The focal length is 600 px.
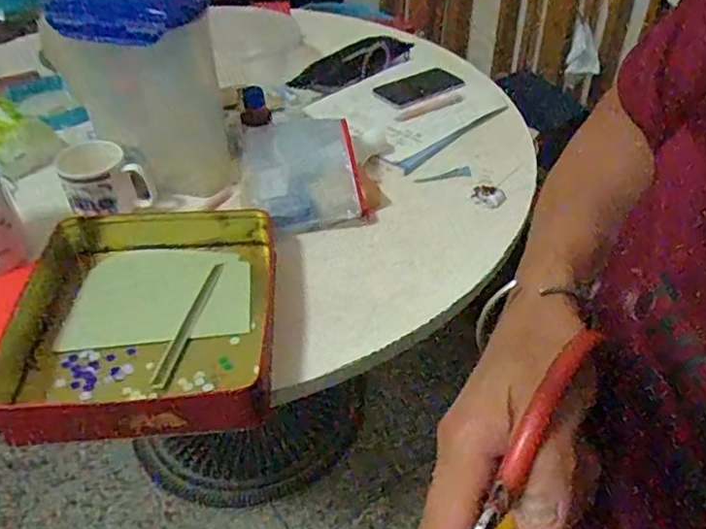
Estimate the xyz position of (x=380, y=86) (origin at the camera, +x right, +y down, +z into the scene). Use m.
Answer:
(0.047, -0.301, 1.017)

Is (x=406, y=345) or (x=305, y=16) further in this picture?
(x=305, y=16)

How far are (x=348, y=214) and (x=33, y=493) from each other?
96.9 centimetres

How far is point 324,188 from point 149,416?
0.359 m

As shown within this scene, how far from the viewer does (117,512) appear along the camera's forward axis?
1.239 metres

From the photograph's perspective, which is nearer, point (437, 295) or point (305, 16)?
point (437, 295)

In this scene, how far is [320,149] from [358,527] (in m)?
0.776

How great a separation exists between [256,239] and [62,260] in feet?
0.704

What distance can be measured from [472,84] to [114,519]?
1.080 metres

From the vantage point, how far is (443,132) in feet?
3.039

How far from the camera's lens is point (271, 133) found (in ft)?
2.800

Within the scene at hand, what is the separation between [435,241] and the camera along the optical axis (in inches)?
29.53

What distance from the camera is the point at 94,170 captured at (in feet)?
2.380

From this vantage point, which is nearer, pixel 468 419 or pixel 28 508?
pixel 468 419

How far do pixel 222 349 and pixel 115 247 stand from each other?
205mm

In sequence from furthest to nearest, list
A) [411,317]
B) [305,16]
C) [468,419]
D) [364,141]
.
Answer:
1. [305,16]
2. [364,141]
3. [411,317]
4. [468,419]

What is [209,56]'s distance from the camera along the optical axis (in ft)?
2.972

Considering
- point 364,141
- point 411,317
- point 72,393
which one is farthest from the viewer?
point 364,141

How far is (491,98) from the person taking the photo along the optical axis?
3.257 ft

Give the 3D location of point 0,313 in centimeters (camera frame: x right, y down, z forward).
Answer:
(-40.2, 5.5, 71.8)

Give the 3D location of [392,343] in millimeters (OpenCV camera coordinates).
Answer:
(43, 84, 643)

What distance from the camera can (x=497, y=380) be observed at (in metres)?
0.252

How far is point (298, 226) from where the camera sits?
74.3cm
